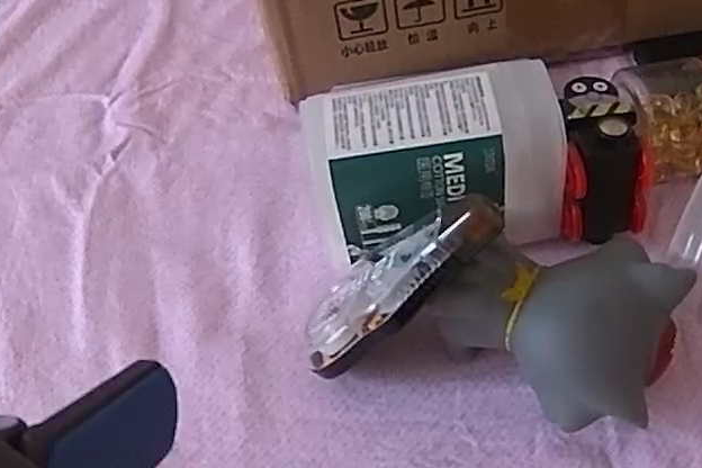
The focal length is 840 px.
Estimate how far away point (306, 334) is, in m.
0.26
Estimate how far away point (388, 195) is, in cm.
26.6
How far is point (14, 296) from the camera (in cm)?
29.6
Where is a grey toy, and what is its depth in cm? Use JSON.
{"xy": [583, 326], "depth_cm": 23.4}
